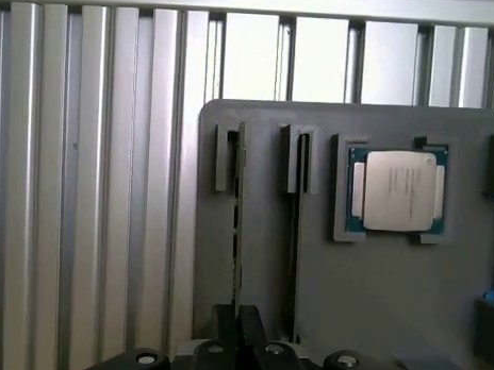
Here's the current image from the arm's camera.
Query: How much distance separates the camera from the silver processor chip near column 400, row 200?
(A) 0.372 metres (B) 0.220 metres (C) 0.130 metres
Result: (B) 0.220 metres
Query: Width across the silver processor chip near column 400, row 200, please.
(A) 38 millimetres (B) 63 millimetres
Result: (A) 38 millimetres
